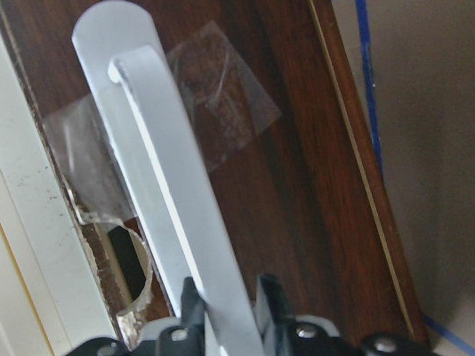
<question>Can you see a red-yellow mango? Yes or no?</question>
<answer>no</answer>
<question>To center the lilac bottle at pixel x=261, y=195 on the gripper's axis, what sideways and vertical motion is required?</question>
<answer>no lilac bottle visible</answer>
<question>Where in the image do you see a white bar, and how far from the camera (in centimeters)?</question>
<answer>x=165, y=165, 13.2 cm</answer>
